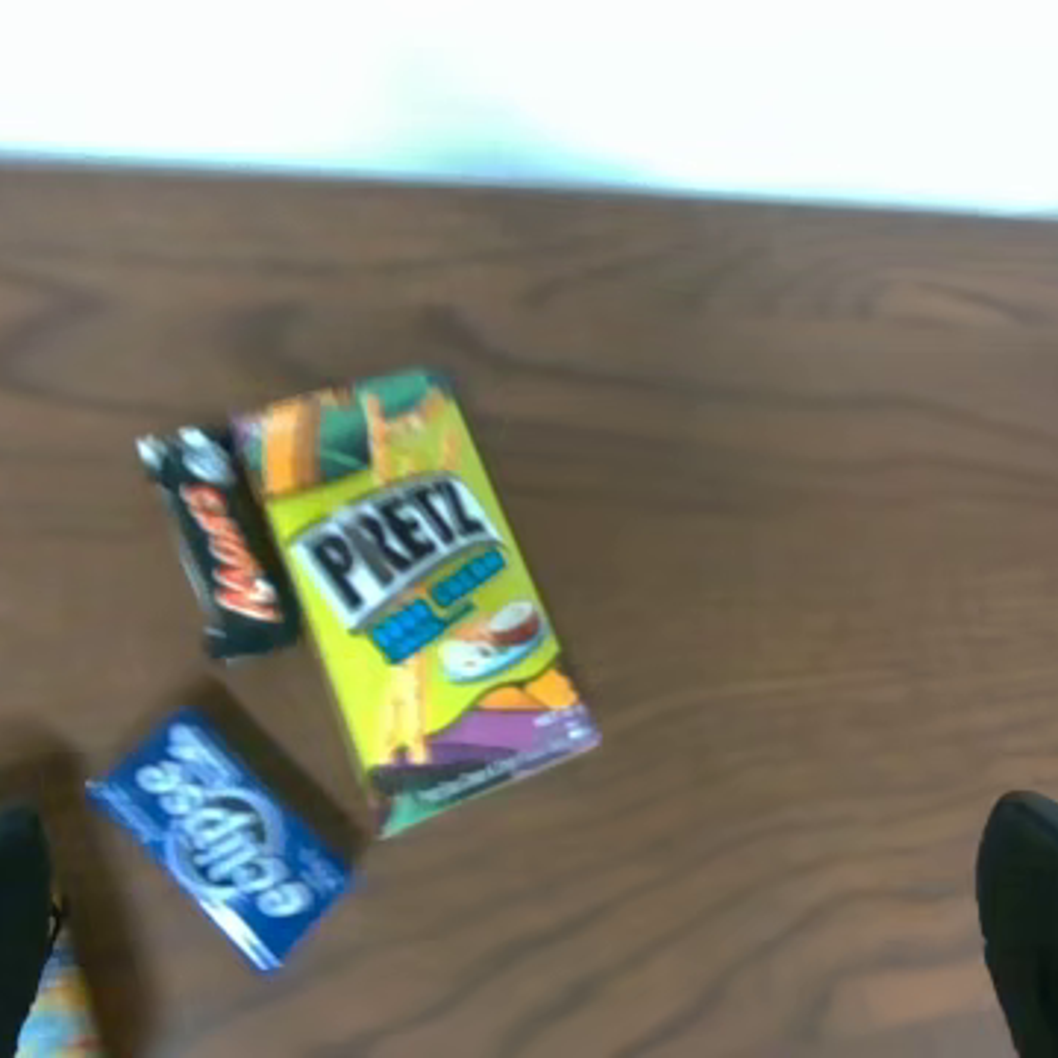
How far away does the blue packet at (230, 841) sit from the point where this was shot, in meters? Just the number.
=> 0.283
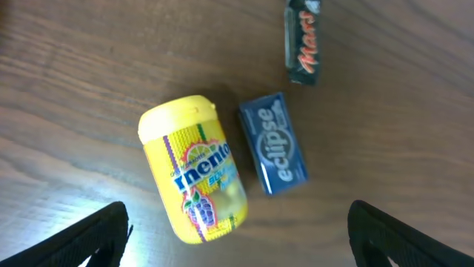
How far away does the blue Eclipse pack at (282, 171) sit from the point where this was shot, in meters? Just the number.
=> 0.194
